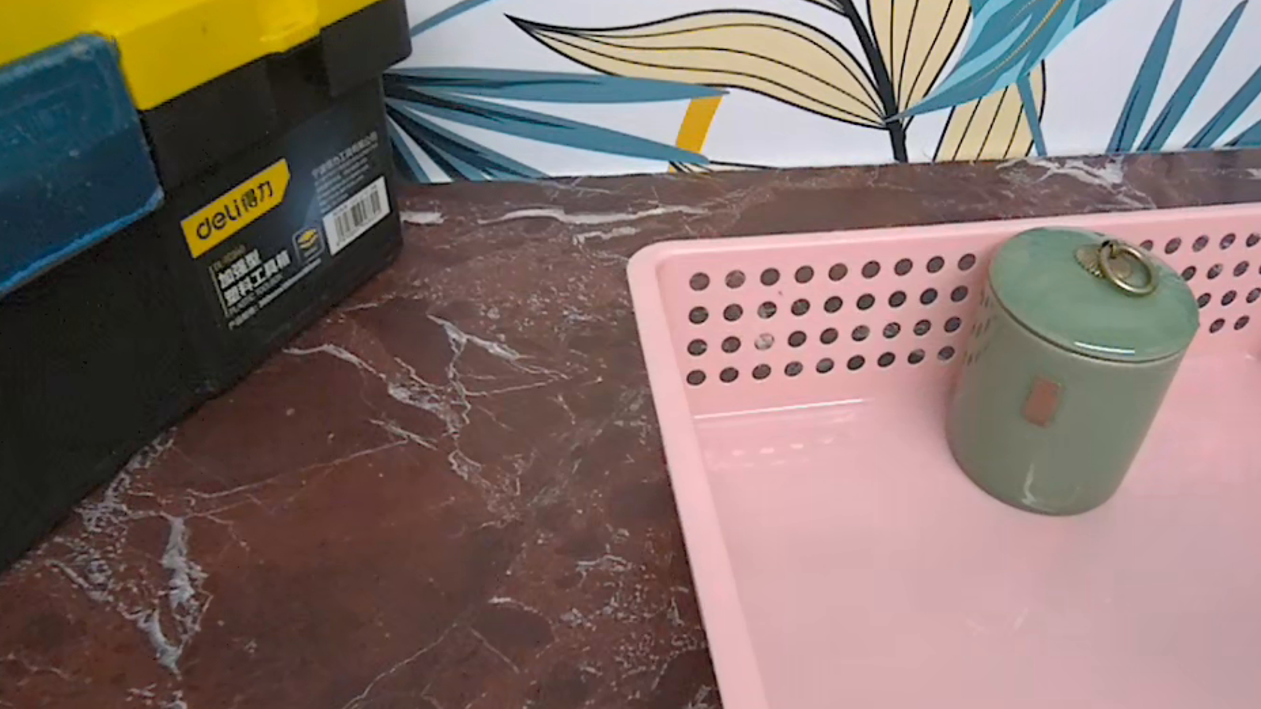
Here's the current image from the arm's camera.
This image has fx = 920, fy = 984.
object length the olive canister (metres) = 0.107
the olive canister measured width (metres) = 0.075
